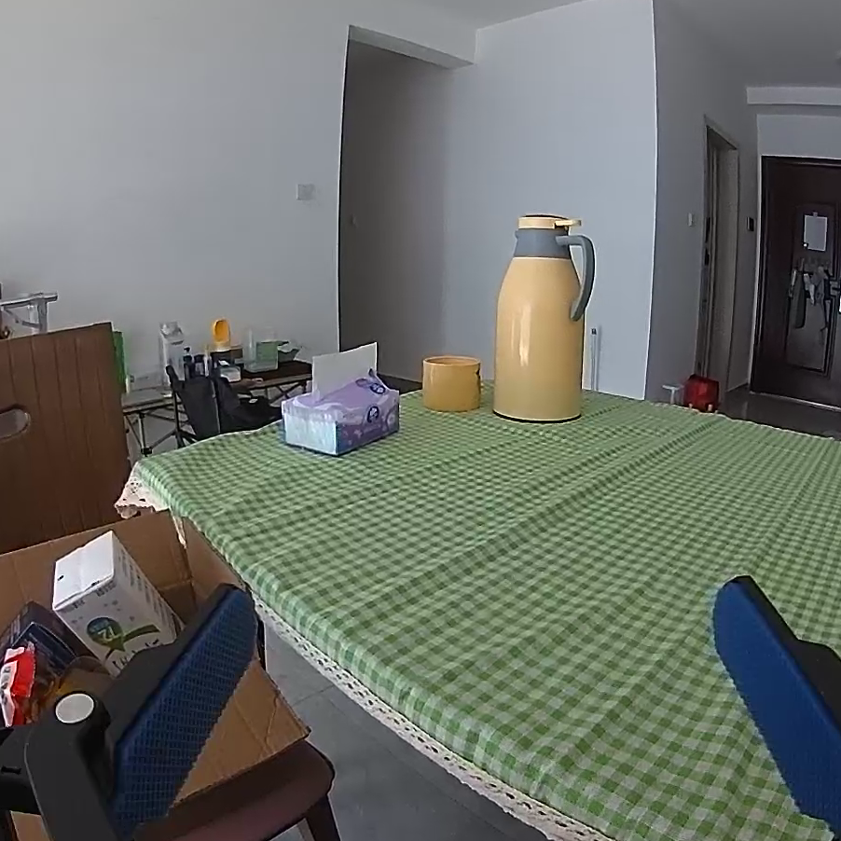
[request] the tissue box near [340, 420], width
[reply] About 8.0cm.
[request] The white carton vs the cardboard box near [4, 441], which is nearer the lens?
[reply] That's the white carton.
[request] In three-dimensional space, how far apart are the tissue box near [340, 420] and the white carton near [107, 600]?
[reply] About 36.3cm, straight-line.
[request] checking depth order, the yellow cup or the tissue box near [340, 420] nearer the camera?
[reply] Closer: the tissue box
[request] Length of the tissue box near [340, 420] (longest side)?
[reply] close to 16.3cm
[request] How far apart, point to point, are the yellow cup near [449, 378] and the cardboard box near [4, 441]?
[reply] It's about 68.7cm.
